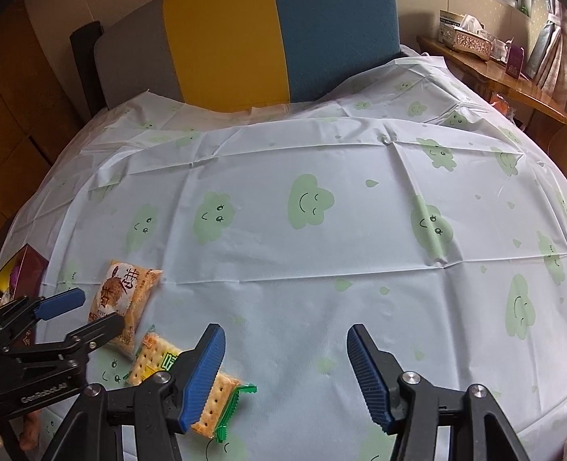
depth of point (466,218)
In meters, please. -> 0.207 meters or so.
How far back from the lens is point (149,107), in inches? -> Estimated at 25.1 inches.
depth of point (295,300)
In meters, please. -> Close to 0.189 meters.
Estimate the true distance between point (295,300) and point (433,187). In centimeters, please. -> I get 19.2 centimeters.
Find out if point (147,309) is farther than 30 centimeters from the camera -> no
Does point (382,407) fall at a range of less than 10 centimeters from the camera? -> yes
